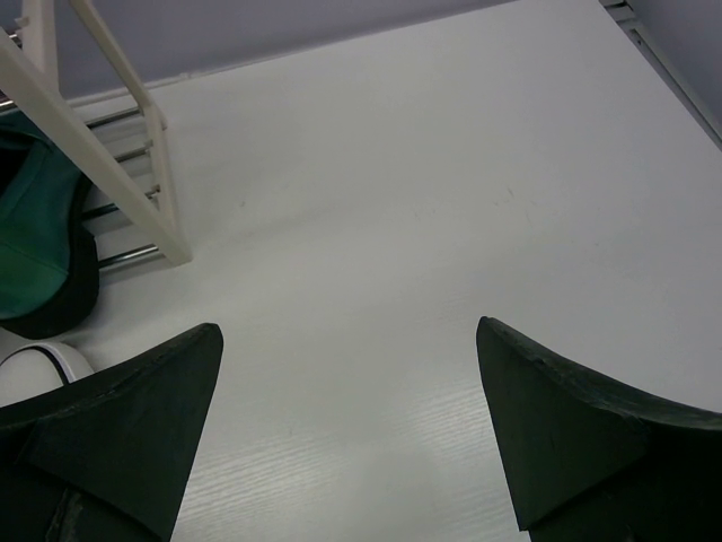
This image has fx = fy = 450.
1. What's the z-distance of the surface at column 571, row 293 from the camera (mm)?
365
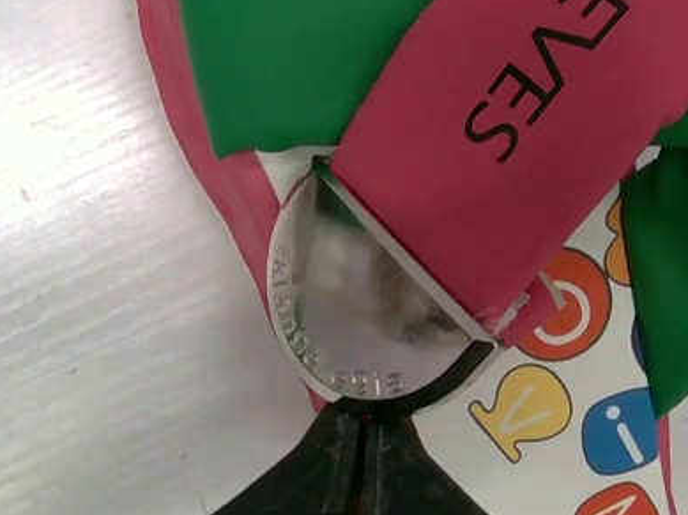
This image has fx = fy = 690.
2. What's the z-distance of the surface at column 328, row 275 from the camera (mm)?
123
